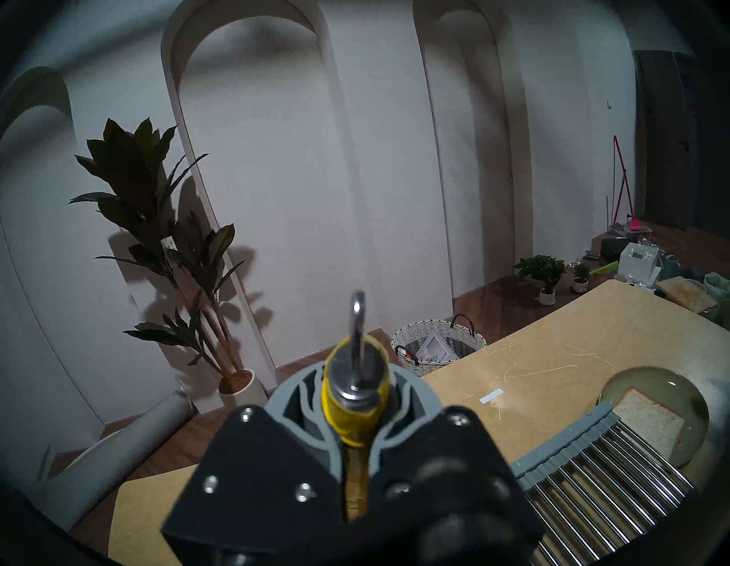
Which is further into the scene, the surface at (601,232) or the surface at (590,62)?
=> surface at (601,232)
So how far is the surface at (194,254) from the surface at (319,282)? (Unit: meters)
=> 0.75
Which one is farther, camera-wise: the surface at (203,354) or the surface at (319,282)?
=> surface at (319,282)
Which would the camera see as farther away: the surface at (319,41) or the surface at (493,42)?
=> surface at (493,42)
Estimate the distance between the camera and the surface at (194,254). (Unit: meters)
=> 1.23
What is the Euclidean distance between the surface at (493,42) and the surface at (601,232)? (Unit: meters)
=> 2.33
